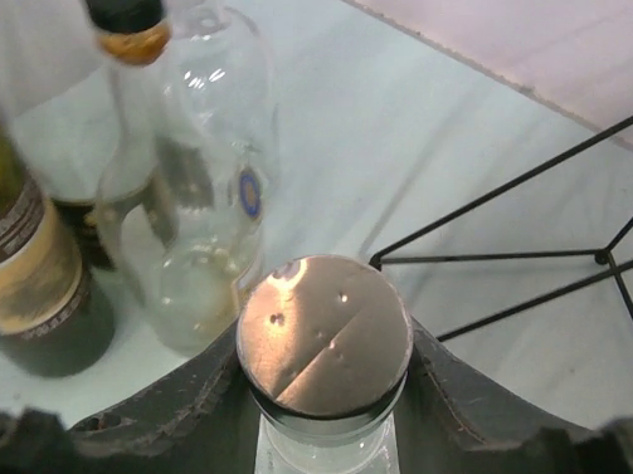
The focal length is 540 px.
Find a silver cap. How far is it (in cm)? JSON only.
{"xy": [325, 323], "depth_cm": 10.7}
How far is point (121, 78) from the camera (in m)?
0.213
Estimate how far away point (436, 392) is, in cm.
8.8
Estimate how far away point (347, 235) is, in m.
0.450
